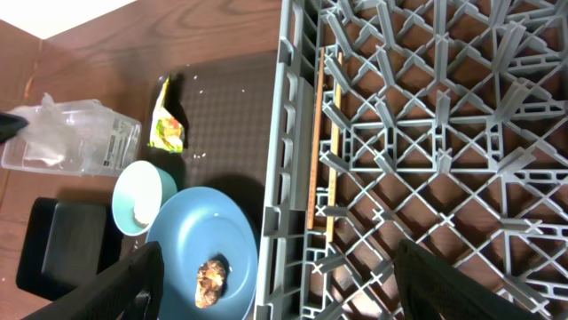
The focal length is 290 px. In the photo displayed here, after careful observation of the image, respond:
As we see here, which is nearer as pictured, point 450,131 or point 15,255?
point 450,131

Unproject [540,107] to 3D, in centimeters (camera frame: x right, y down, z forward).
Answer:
(24.9, -4.9, 27.3)

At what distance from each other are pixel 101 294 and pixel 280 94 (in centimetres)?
27.1

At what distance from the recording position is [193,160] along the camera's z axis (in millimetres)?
485

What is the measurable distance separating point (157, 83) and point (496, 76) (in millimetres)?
551

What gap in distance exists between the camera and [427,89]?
1.064 ft

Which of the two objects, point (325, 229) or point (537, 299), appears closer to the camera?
point (537, 299)

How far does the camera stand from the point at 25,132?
44.9 centimetres

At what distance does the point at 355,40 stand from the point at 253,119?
0.182 metres

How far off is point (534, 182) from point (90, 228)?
0.708m

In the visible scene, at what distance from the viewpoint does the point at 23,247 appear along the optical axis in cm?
61.2

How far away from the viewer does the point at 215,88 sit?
495mm

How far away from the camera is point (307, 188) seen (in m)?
0.360

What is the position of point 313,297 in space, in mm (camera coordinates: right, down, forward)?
(40, 169, 350)

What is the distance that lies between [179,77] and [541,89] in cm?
52.5

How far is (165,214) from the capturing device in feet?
1.422

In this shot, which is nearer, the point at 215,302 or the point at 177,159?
the point at 215,302

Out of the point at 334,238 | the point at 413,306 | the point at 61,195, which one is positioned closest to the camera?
the point at 413,306

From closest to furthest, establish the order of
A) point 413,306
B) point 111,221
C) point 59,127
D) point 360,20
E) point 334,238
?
point 413,306, point 334,238, point 360,20, point 59,127, point 111,221

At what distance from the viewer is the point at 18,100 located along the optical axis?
32.76 inches

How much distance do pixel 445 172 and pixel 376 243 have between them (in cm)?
10.6

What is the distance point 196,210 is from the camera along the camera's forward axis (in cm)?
44.1

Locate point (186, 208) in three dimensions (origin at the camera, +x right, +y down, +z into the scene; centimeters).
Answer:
(-14.4, 7.6, 43.8)
